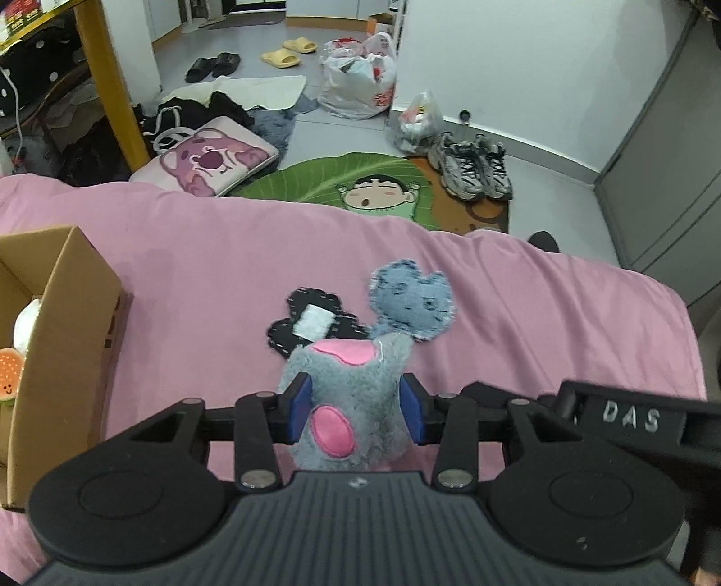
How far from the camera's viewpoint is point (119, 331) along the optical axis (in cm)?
23.3

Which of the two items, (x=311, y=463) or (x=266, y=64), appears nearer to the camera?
(x=311, y=463)

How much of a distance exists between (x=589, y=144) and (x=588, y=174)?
145 millimetres

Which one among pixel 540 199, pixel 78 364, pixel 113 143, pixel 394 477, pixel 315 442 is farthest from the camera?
pixel 540 199

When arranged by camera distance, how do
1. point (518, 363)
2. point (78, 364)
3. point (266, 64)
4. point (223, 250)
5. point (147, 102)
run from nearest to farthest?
point (78, 364) → point (518, 363) → point (223, 250) → point (147, 102) → point (266, 64)

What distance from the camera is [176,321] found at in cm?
24.2

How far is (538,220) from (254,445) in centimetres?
115.4

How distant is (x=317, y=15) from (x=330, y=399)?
246.9 cm

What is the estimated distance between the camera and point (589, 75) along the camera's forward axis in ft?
2.433

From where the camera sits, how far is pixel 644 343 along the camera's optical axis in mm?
249

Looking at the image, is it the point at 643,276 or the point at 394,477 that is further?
the point at 643,276

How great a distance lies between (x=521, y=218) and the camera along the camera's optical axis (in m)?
0.978

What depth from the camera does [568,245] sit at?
3.137ft

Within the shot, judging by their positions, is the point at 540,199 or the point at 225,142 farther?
the point at 540,199

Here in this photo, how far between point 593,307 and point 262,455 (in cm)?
31.7

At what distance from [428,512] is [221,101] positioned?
131.4cm

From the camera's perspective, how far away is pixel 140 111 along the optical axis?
95.8 centimetres

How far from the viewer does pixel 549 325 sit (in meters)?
0.254

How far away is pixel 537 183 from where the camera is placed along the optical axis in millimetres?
1079

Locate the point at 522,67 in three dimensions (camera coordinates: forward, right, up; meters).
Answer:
(0.823, 0.558, 0.787)

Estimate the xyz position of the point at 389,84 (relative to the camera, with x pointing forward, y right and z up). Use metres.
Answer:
(1.003, 0.113, 0.765)

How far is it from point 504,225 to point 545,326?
0.793 m

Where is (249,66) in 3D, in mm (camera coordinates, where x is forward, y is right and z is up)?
(1353, -553, 1214)
